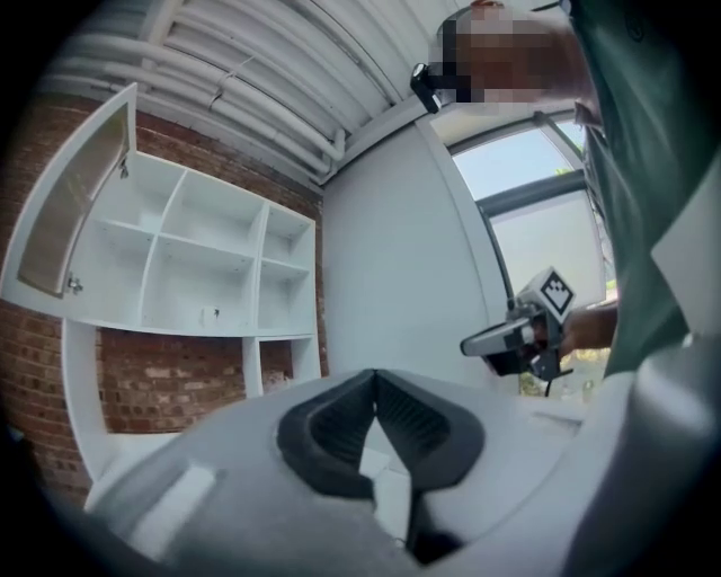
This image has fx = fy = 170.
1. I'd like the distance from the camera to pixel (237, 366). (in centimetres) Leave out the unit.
69.7
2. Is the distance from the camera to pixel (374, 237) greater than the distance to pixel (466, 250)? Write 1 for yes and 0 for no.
1
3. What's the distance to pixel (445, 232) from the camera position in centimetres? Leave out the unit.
81.6
